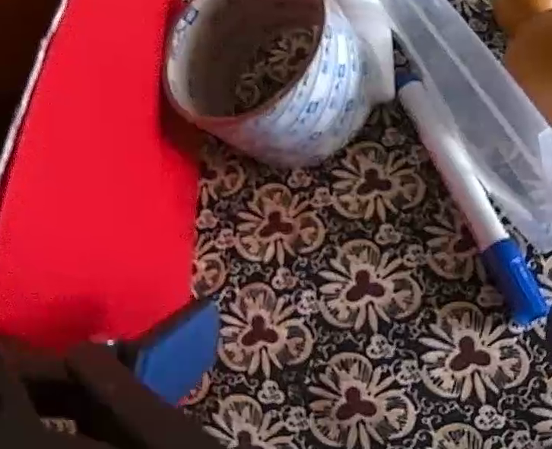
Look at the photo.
From the viewpoint of this photo, point 443,345 is 8 in away.
From the viewpoint of this photo, point 404,447 is 8 in away.
From the viewpoint of this photo, point 168,240 is 9 in away.
From the viewpoint of this photo, point 283,284 is 10 in away.
From the viewpoint of this photo, point 36,321 is 6 in away.
From the viewpoint of this photo, point 341,204 is 10 in away.
